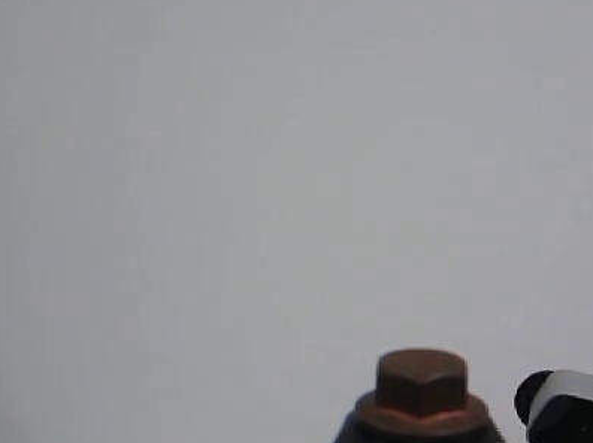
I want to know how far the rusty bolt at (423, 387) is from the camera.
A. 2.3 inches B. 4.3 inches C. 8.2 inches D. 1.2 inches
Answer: B
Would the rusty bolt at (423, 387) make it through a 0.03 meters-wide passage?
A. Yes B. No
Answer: A
